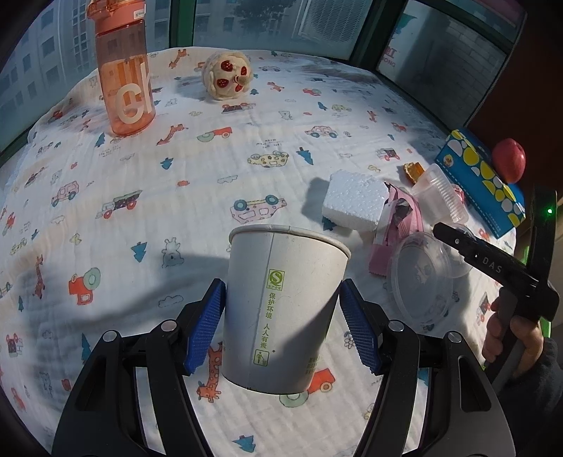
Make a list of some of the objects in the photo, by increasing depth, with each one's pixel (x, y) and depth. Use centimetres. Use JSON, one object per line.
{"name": "pink pouch", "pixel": [402, 217], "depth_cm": 19.4}
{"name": "white foam block", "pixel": [355, 201], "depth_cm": 20.1}
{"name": "clear plastic lid", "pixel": [419, 274], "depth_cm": 20.2}
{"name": "clear plastic cup", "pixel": [437, 199], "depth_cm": 22.4}
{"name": "cream strawberry plush ball", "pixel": [227, 75], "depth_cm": 25.8}
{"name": "small brown object", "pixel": [413, 171], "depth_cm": 28.2}

